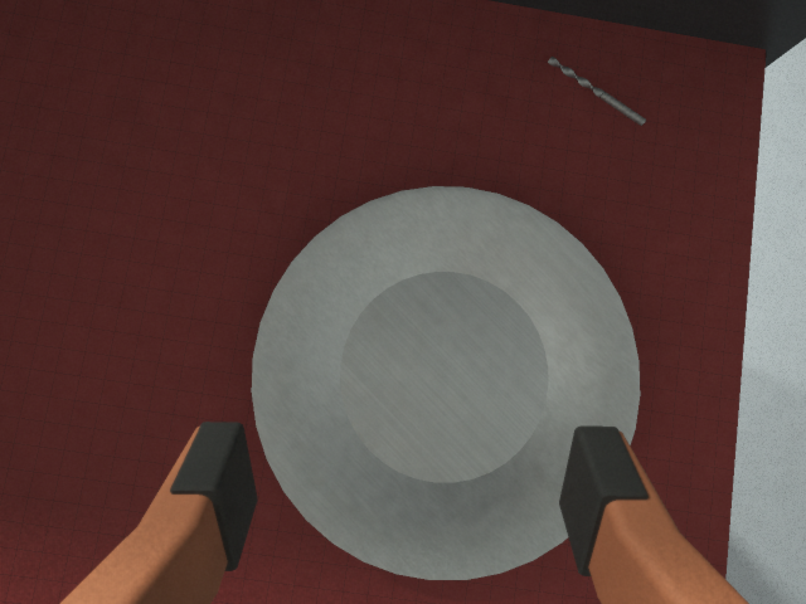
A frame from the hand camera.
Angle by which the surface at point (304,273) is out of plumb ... 67 degrees
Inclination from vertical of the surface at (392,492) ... 67 degrees
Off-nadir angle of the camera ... 7 degrees
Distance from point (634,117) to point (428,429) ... 204 mm
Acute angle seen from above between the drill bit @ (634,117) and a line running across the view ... 34 degrees
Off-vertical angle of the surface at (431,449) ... 90 degrees
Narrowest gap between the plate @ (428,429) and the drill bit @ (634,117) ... 83 mm
